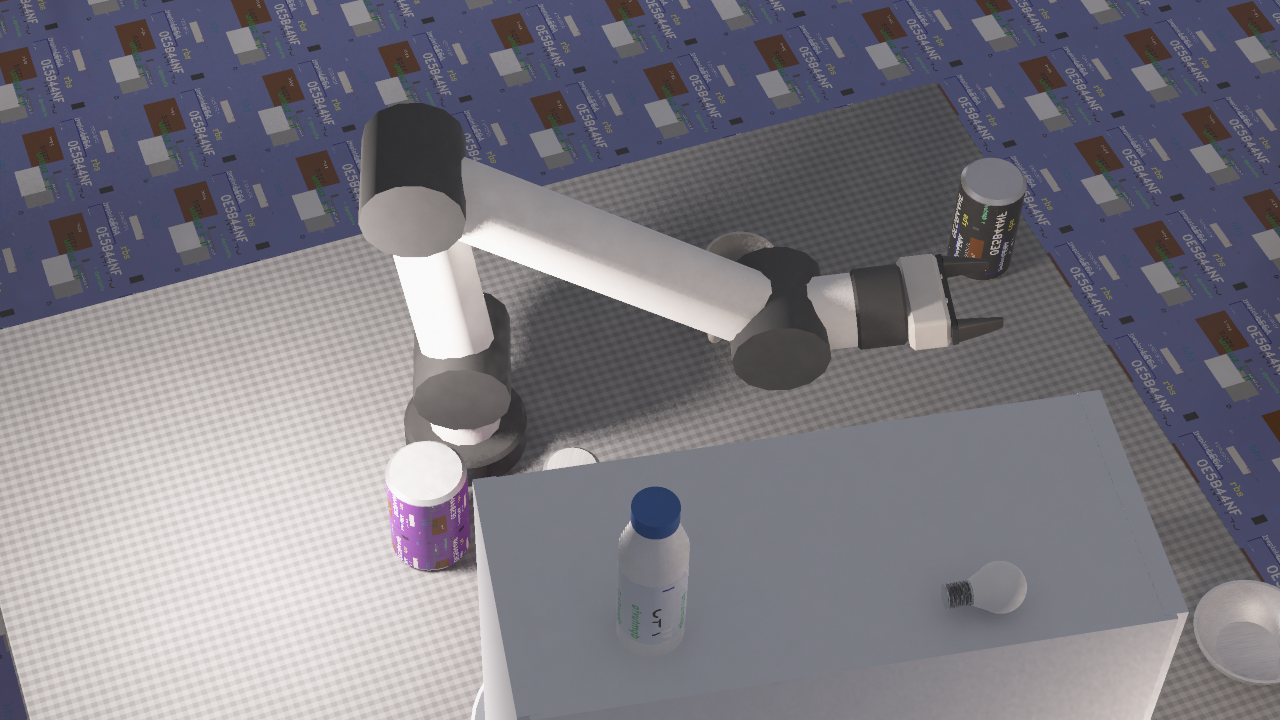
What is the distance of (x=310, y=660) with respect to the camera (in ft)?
7.18

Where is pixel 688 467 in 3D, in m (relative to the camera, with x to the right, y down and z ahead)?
(0.033, 0.073, 1.634)

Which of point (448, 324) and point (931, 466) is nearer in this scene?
point (931, 466)

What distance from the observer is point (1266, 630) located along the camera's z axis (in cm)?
222.8

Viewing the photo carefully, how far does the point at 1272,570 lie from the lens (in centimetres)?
318.6

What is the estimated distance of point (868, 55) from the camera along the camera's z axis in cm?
378.8

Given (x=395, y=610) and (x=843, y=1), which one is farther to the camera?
(x=843, y=1)

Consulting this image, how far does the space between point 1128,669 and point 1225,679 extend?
0.64 metres

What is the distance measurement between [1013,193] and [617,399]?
445 millimetres

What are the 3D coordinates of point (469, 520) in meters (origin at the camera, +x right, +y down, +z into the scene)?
(-0.159, 0.149, 2.250)

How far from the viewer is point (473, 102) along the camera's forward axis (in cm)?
370.3

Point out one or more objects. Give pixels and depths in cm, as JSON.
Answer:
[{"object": "can", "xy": [987, 215], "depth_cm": 241.5}, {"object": "bowl", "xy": [1241, 630], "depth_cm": 222.8}]

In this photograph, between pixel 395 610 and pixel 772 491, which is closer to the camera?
pixel 772 491

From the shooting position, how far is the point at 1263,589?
222.7 centimetres

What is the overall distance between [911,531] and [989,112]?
7.204 feet

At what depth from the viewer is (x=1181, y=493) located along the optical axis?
233.0cm

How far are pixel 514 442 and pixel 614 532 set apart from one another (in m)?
0.72

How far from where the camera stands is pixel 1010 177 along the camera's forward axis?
2422mm
